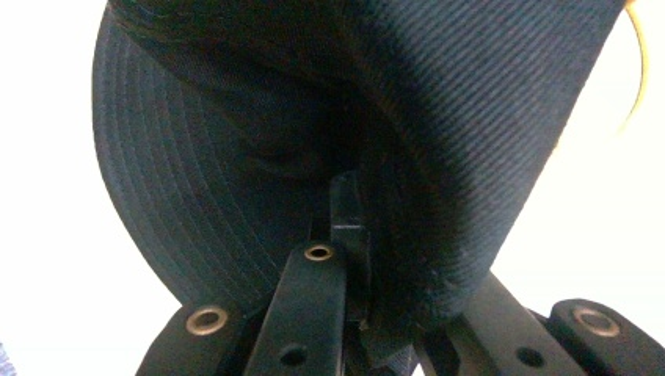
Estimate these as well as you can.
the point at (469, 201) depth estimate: 2.1 inches.
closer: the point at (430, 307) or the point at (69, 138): The point at (430, 307).
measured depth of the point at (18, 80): 7.6 inches.
